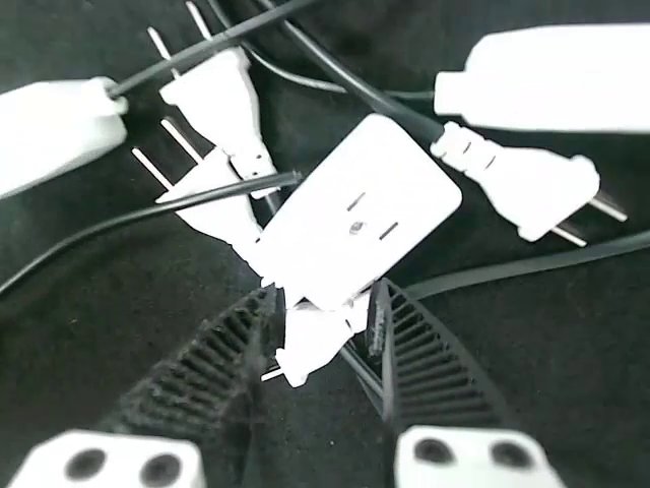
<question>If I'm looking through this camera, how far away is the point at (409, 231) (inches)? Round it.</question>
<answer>It's about 4 in away.</answer>
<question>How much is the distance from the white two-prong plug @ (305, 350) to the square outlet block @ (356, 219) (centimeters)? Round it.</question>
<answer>It comes to 4 cm.</answer>
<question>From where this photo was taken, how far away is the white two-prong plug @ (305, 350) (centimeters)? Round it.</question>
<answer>It's about 13 cm away.</answer>
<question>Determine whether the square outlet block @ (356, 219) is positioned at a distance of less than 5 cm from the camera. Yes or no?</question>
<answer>no</answer>
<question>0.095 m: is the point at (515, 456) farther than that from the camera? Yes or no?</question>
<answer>no</answer>
